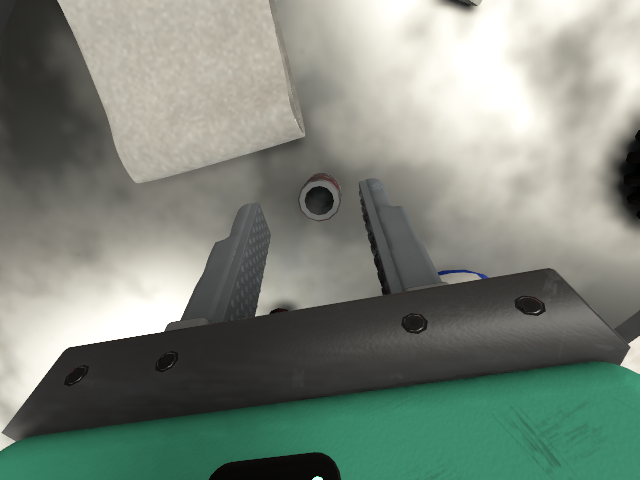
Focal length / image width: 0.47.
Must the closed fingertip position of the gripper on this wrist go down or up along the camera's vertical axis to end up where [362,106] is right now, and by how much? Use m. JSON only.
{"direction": "up", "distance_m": 0.074}

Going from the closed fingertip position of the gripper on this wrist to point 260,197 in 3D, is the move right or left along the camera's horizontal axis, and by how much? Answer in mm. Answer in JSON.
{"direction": "left", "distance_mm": 40}

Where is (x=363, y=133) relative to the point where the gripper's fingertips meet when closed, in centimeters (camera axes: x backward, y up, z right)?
(-6.0, 5.8, 3.3)

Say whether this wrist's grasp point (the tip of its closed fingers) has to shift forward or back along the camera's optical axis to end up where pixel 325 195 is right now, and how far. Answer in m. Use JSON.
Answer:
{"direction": "forward", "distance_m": 0.057}

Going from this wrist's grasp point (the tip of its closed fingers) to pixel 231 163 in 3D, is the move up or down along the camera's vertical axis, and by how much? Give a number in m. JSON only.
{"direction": "up", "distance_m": 0.040}

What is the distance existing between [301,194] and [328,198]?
0.028 metres

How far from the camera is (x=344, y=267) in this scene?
0.240 m

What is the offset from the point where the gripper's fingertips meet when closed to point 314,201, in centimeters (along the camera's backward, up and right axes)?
(-5.9, 1.1, 0.0)

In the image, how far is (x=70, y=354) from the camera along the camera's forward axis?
0.072m

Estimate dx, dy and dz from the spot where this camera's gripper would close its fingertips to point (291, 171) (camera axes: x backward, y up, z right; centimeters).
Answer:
(-7.0, 3.4, -1.7)

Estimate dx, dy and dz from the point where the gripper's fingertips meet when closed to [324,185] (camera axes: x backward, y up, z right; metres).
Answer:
(-0.034, 0.018, 0.006)

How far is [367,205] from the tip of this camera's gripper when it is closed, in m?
0.036

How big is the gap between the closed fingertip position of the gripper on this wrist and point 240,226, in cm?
3.7

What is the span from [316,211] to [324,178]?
0.021 metres

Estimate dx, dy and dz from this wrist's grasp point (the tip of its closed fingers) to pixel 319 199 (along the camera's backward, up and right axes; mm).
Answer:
(-58, 12, 3)

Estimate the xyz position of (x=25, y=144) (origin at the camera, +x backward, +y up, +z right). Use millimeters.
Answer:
(-225, 69, -213)

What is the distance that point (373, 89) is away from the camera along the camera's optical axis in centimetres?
20.4

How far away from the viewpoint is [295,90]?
0.205m

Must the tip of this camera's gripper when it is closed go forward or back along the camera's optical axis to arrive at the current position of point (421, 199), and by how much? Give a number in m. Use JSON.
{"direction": "forward", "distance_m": 0.071}

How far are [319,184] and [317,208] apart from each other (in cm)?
2.7
